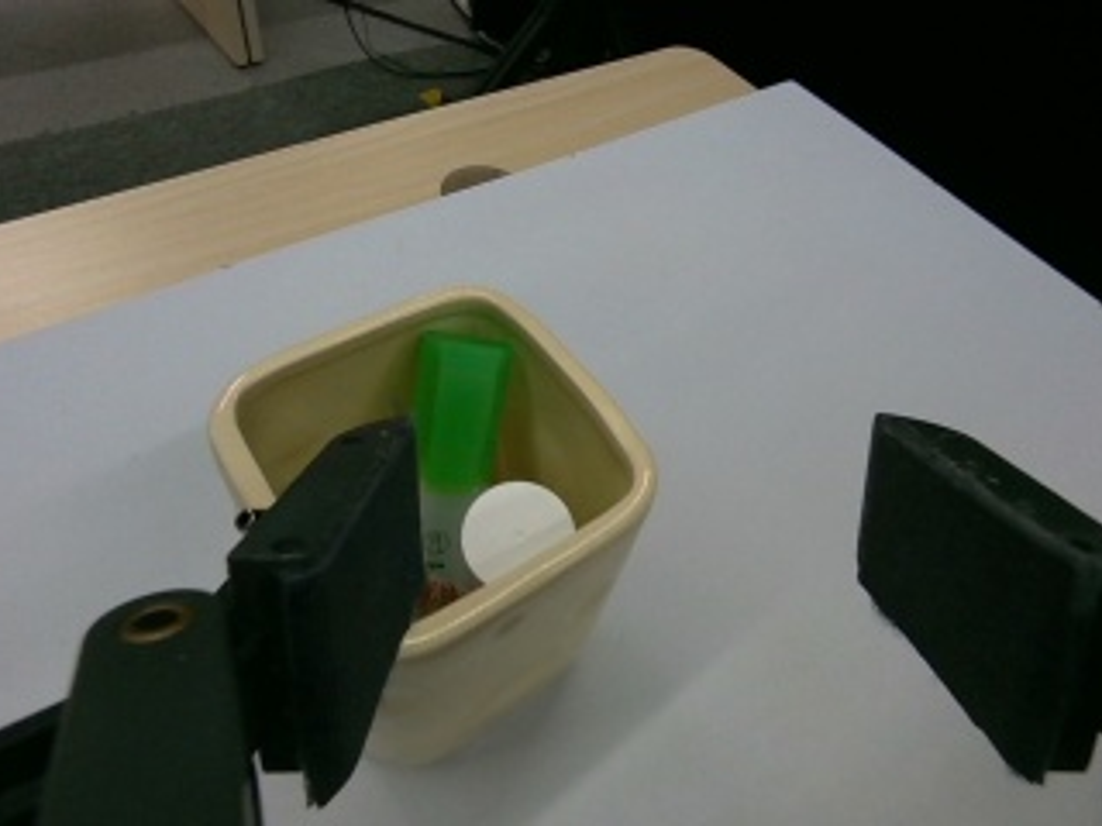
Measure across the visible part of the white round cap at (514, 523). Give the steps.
Real size: about 2.5 cm
Opposite edges: (466, 558), (553, 496)
Size in the image = sqrt((553 - 466)^2 + (558 - 496)^2) = 107 px
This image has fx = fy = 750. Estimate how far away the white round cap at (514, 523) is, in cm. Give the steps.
Depth = focal length * real size / size in the image = 750 * 2.5 / 107 = 17.5 cm
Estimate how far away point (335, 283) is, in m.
0.344
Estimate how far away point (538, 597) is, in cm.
15.8
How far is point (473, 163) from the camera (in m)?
0.447
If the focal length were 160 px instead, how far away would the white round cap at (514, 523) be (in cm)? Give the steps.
Depth = focal length * real size / size in the image = 160 * 2.5 / 107 = 3.7 cm
